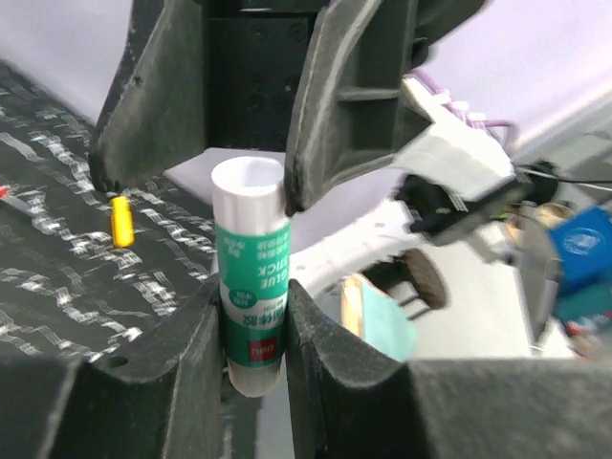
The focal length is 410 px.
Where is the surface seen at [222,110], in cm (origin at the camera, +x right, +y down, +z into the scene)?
(-3.4, -4.8, 16.4)

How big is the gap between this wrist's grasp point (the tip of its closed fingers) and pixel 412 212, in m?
0.396

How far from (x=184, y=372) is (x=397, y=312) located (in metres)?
1.101

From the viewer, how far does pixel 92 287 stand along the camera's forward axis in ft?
1.666

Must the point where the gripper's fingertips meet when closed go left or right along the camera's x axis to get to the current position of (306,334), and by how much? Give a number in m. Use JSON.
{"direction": "right", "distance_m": 0.019}

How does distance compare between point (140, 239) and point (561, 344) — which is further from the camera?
point (561, 344)

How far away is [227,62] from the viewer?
0.159 metres

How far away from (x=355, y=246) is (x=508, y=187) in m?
0.183

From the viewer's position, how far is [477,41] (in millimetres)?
673

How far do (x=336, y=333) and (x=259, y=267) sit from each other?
2.5 cm

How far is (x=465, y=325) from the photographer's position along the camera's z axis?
264.3 cm

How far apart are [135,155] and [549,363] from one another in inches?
3.98

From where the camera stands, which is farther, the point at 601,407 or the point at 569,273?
the point at 569,273

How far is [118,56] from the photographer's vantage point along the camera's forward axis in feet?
2.098

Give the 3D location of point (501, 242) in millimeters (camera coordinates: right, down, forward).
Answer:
(430, 29, 968)

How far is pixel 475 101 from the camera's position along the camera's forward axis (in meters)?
0.742

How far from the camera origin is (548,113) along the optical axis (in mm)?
762

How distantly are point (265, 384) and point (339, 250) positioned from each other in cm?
42.4

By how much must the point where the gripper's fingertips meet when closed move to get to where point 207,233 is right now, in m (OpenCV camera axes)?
(-0.164, -0.011, 0.605)

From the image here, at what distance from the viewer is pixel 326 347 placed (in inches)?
3.29

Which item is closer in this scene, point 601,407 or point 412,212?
point 601,407

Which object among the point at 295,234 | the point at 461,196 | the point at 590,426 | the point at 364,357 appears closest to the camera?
the point at 590,426

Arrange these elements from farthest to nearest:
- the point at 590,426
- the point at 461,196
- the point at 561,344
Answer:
the point at 561,344
the point at 461,196
the point at 590,426

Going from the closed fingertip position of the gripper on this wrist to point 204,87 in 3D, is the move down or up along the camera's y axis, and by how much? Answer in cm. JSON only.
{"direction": "up", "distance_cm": 7.2}

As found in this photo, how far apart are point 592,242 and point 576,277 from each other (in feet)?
0.716

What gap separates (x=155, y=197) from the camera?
0.694 meters

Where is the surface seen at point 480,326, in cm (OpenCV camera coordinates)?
(103.5, 58.3, 258.9)
